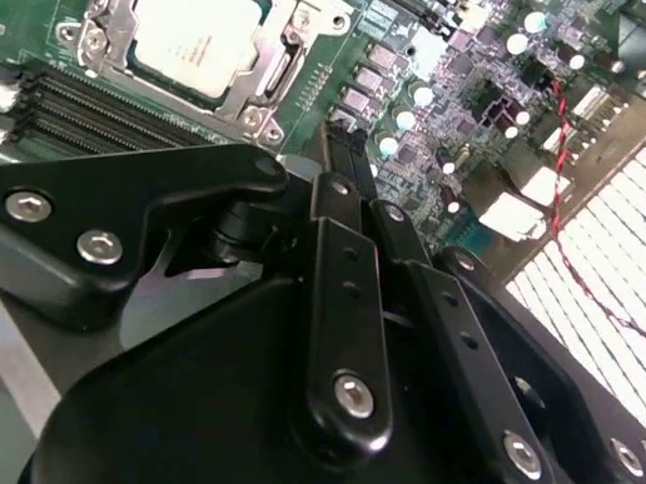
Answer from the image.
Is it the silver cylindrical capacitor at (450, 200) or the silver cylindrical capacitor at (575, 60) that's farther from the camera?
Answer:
The silver cylindrical capacitor at (450, 200).
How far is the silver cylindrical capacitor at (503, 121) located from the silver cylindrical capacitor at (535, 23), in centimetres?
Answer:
4.0 centimetres.
